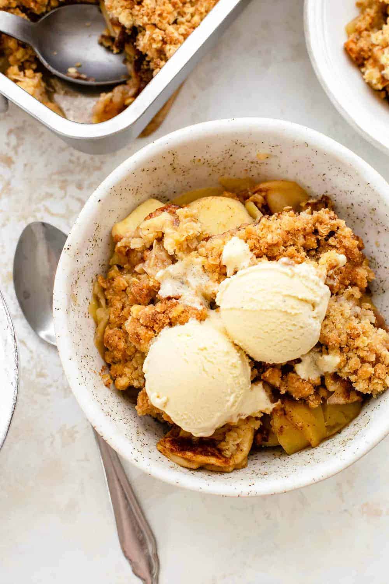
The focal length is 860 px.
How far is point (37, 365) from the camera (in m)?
0.419
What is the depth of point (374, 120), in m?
0.398
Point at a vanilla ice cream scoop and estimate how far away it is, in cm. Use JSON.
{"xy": [200, 378], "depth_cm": 33.5}
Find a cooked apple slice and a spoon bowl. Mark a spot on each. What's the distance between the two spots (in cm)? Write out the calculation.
Cooked apple slice: pixel (219, 213), depth ≈ 36.8 cm
Spoon bowl: pixel (38, 275), depth ≈ 41.5 cm
Offset across the image ≈ 9.0 cm
Depth offset = 41.5 - 36.8 = 4.7 cm
Straight-line distance = √(offset across the image² + depth offset²) = √(9.0² + 4.7²) = 10.2 cm
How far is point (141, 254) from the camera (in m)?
0.365
